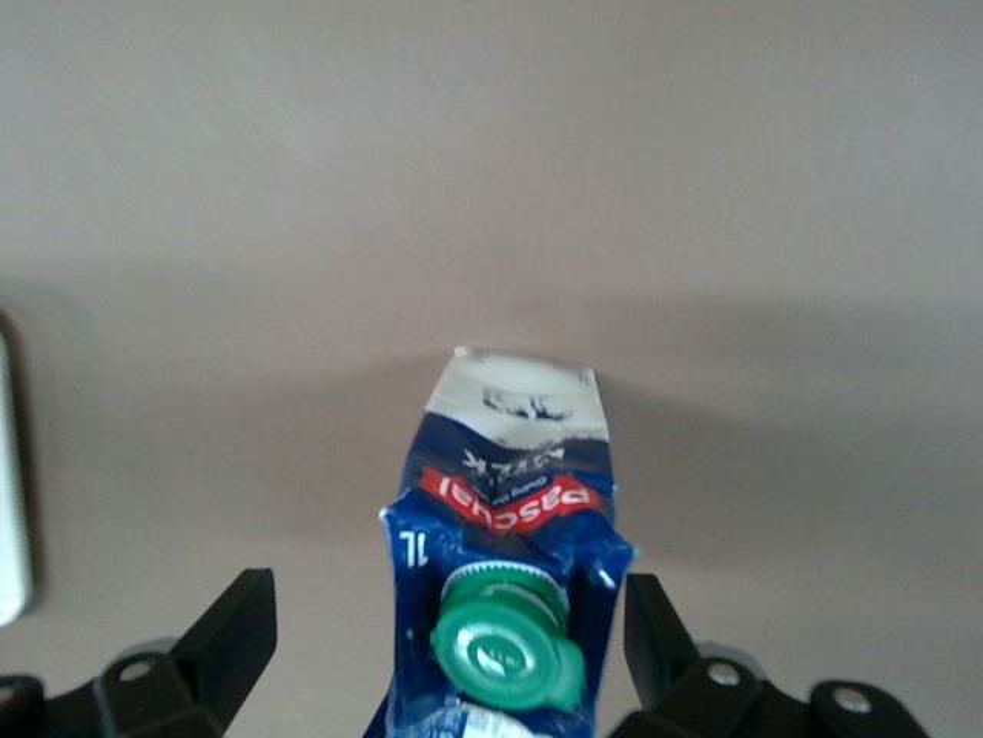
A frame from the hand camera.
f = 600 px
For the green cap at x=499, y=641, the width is 31 millimetres.
